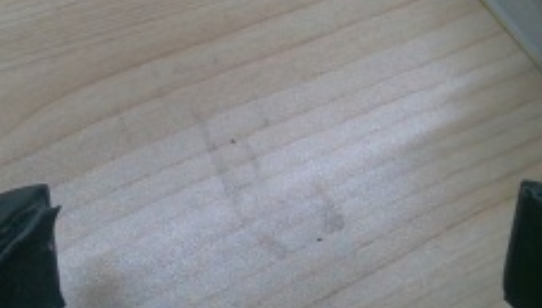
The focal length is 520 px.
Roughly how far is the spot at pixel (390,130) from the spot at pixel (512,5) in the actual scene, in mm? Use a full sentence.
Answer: The distance of the spot at pixel (390,130) from the spot at pixel (512,5) is about 54 mm.
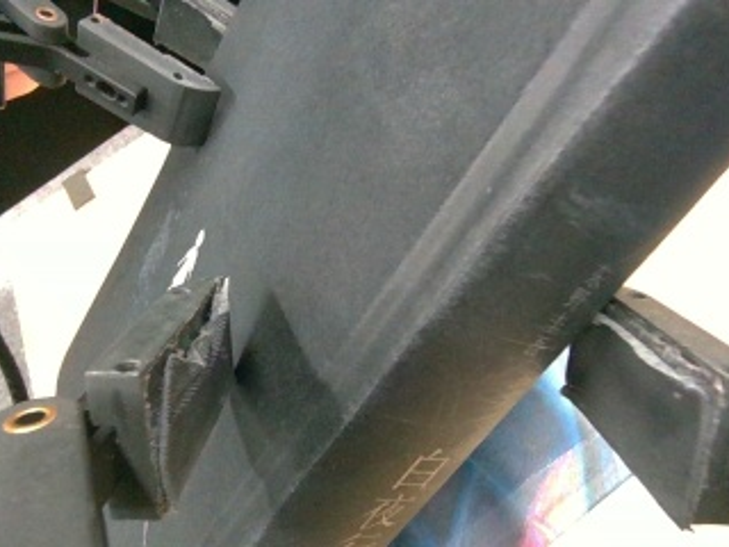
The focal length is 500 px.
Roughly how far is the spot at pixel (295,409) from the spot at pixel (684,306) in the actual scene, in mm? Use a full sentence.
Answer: The distance of the spot at pixel (295,409) from the spot at pixel (684,306) is about 213 mm.
